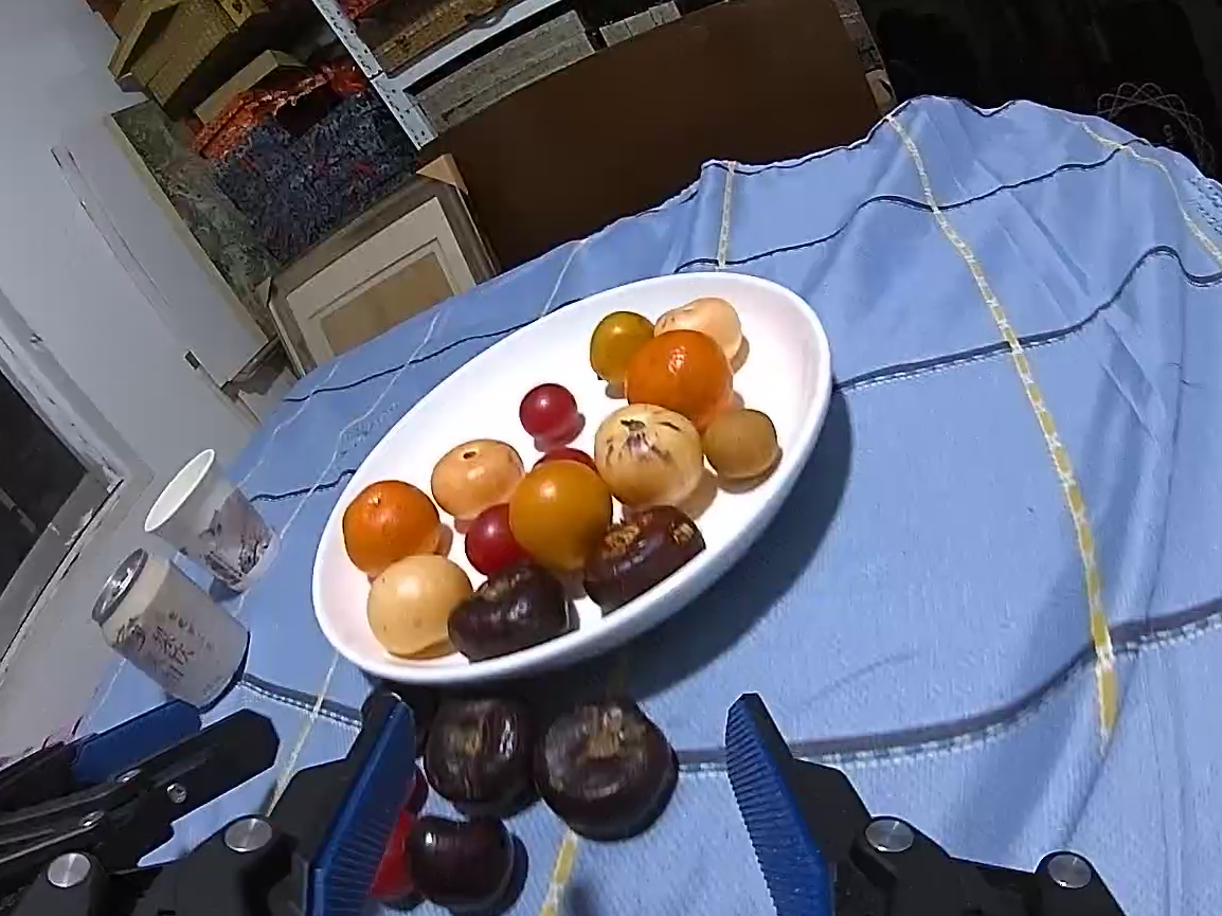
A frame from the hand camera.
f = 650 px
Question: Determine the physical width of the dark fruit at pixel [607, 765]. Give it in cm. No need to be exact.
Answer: ~4 cm

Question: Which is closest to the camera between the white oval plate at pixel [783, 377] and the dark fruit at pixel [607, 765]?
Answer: the dark fruit

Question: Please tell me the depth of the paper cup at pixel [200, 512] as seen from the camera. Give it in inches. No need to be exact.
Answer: ~15 in

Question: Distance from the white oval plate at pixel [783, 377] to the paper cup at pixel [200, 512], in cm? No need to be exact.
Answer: ~36 cm

